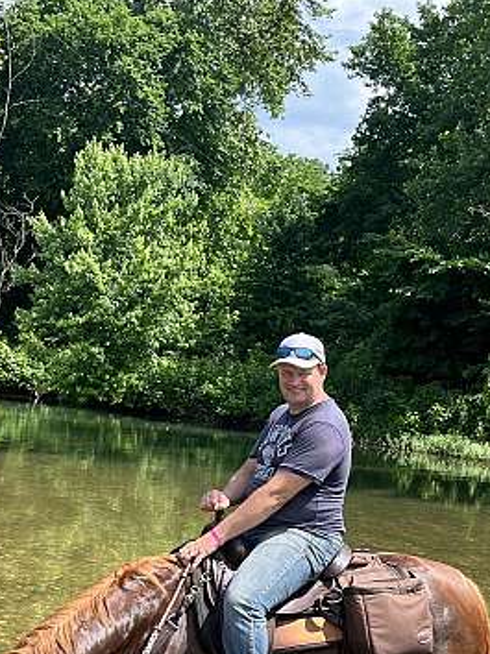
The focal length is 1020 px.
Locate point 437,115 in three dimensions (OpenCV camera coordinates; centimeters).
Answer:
(703, -761, 3807)

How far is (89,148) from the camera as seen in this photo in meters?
44.0

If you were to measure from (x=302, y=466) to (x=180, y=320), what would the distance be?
1456 inches

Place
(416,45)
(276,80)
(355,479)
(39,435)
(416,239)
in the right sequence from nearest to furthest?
(355,479), (39,435), (416,239), (416,45), (276,80)

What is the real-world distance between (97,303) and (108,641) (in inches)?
1439

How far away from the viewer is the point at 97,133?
48465 mm

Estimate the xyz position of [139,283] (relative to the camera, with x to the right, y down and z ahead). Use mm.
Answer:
(-4176, -1656, 41364)

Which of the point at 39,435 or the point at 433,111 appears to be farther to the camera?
the point at 433,111

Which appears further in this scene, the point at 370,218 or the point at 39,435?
the point at 370,218

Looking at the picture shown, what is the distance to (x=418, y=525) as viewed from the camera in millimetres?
15572

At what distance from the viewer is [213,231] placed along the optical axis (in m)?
48.4

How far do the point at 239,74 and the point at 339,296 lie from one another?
18557 millimetres

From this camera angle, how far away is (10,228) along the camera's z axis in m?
49.1

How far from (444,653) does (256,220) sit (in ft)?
145

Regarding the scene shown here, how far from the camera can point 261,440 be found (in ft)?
17.9

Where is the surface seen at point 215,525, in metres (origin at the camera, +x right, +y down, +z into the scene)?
(-0.15, 1.01, 5.09)

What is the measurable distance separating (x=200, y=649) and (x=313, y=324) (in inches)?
1441

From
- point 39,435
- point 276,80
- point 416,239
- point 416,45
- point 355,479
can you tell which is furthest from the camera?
point 276,80

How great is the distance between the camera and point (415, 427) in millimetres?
33135

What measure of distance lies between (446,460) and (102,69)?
27.0 m

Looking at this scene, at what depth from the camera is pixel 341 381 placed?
1416 inches

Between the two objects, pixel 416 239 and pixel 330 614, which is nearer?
pixel 330 614

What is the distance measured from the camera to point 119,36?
4762 cm
